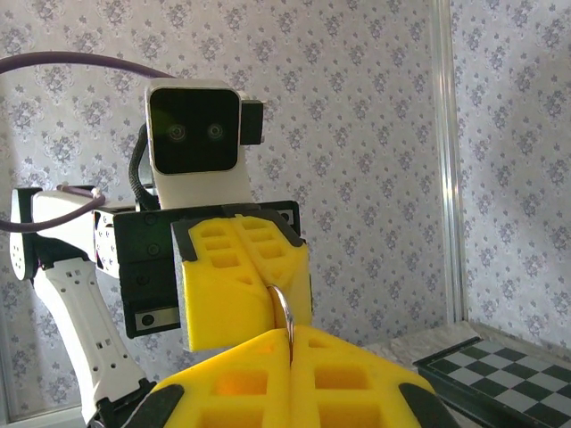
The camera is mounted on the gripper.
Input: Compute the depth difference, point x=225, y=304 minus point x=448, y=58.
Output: -765 mm
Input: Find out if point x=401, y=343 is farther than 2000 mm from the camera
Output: Nope
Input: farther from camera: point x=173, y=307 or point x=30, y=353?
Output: Point x=30, y=353
